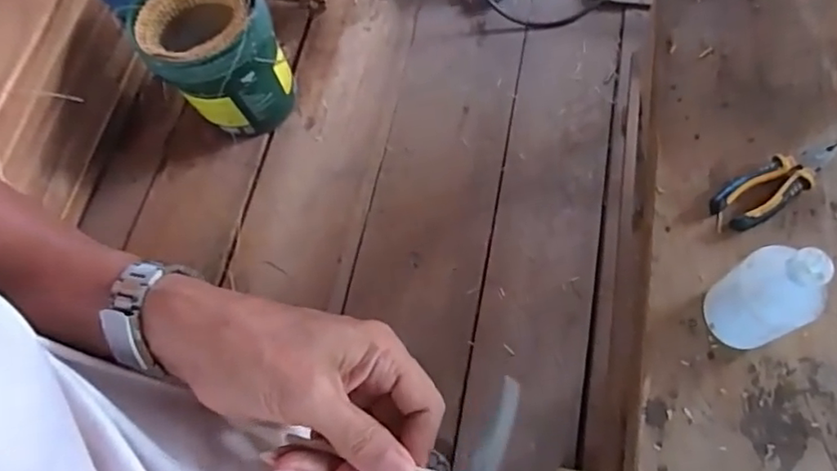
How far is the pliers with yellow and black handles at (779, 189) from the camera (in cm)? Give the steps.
Opposite edges: (710, 215), (836, 142)
Real size ~ 16.2 cm
Size in the image = sqrt((836 - 710)**2 + (215 - 142)**2) = 146 px
Focal length ~ 600 px
Depth = focal length * real size / size in the image = 600 * 16.2 / 146 = 66.6 cm
